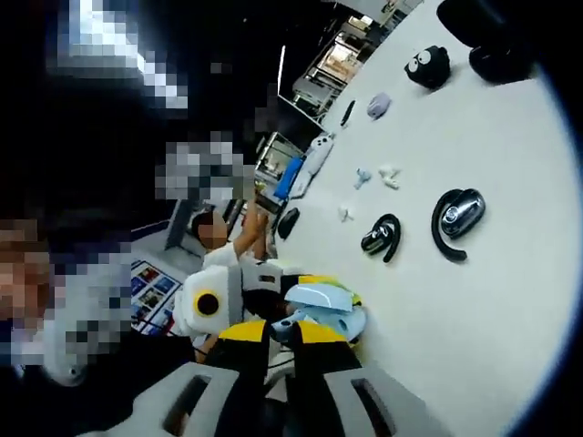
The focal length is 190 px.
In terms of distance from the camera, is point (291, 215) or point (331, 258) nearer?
point (331, 258)

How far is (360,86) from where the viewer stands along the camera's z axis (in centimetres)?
55.3

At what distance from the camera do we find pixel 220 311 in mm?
176

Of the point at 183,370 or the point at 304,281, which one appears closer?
the point at 183,370

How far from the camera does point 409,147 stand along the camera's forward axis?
15.8 cm

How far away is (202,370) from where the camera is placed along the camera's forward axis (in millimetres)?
51

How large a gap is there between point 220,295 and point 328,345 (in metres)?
0.134

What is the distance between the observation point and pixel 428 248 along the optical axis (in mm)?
99

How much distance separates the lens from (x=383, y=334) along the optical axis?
101mm

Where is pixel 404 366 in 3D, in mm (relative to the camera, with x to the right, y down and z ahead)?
(67, 76, 71)

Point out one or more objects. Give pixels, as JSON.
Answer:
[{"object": "white table", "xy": [474, 309]}, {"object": "open black case", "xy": [483, 36]}]

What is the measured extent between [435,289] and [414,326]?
0.96 inches

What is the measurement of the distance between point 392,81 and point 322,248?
1.242 ft

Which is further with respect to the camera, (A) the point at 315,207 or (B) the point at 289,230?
(B) the point at 289,230

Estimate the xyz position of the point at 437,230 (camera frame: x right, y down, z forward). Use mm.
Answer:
(95, 0, 92)

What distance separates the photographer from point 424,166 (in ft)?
0.422

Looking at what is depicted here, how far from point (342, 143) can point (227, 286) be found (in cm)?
42.7

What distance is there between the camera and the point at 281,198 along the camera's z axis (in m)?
1.199
